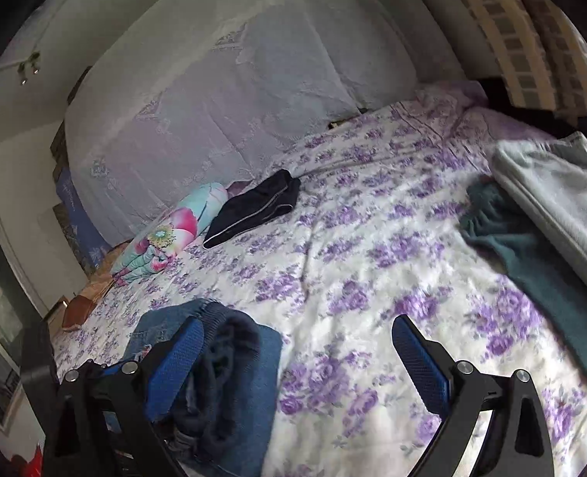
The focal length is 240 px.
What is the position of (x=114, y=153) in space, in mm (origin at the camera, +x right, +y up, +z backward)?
(-866, 426, -862)

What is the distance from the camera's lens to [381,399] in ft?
0.41

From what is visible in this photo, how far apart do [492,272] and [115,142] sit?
1.33 meters

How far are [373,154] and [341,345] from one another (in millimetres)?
528

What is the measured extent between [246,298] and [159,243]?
429 millimetres

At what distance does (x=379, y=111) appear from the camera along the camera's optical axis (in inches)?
24.81

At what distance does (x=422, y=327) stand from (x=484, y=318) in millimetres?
53

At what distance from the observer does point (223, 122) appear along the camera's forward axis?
79.8 centimetres

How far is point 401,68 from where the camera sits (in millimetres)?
566

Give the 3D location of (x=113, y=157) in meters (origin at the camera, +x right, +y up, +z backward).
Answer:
(-0.876, 0.408, -0.871)

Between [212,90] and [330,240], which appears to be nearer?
[330,240]

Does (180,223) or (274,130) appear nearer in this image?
(180,223)

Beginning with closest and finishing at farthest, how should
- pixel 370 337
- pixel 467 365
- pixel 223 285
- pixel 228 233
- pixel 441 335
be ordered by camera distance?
pixel 467 365, pixel 441 335, pixel 370 337, pixel 223 285, pixel 228 233

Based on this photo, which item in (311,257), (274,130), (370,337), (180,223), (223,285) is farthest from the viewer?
(274,130)

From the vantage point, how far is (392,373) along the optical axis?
13.7cm

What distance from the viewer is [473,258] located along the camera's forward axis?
179mm

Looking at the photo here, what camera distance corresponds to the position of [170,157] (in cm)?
88.0

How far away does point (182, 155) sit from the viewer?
0.88 m

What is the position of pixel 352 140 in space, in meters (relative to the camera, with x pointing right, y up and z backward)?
(0.168, 0.286, -0.637)

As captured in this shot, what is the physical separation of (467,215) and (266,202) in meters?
0.47

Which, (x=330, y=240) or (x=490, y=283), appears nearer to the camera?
(x=490, y=283)

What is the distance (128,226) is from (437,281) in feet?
4.43

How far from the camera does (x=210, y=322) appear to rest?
16.5cm
